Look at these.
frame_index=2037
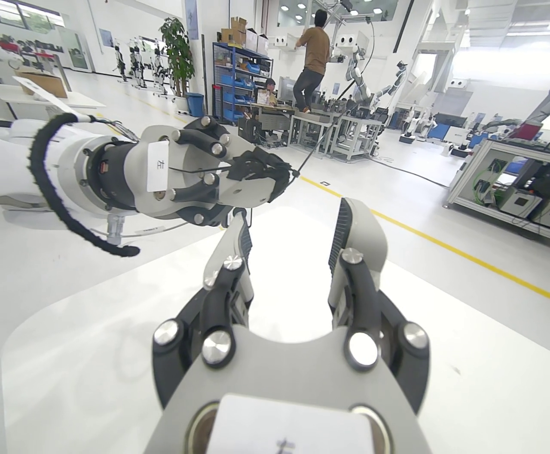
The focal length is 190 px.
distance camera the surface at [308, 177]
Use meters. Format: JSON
{"value_m": 2.84}
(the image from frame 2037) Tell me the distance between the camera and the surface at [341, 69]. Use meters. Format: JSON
{"value_m": 4.54}
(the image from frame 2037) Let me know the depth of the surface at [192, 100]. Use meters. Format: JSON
{"value_m": 4.49}
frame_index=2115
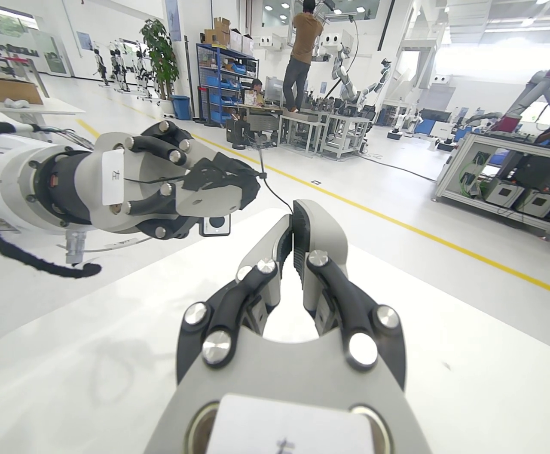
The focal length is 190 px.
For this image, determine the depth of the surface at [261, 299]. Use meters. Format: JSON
{"value_m": 0.08}
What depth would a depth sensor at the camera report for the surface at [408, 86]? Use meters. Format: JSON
{"value_m": 5.49}
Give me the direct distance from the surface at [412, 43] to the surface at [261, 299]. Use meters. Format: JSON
{"value_m": 7.48}
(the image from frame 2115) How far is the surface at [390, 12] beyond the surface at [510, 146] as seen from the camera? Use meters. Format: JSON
{"value_m": 2.66}
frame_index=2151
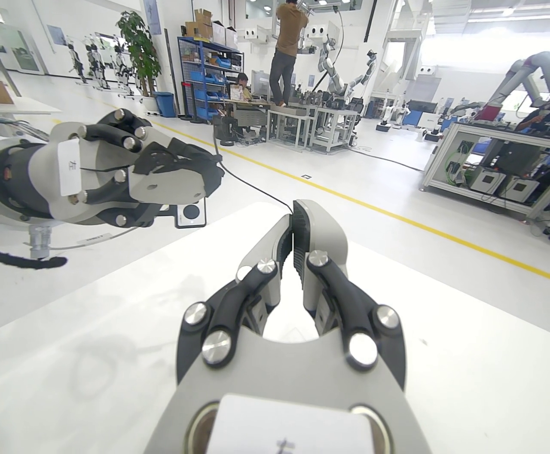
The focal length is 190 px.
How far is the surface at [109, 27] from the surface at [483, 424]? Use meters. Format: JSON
{"value_m": 8.06}
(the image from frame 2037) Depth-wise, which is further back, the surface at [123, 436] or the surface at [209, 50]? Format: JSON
{"value": "surface at [209, 50]"}
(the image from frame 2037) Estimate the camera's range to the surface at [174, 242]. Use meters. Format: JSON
{"value_m": 1.30}
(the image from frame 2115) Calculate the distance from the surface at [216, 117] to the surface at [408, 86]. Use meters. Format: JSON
{"value_m": 5.40}
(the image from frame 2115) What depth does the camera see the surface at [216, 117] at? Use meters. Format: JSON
{"value_m": 4.55}
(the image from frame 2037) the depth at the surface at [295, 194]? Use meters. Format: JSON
{"value_m": 2.31}
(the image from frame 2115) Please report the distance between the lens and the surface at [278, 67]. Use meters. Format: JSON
{"value_m": 5.51}
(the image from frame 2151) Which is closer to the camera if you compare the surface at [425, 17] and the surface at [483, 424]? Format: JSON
{"value": "surface at [483, 424]"}
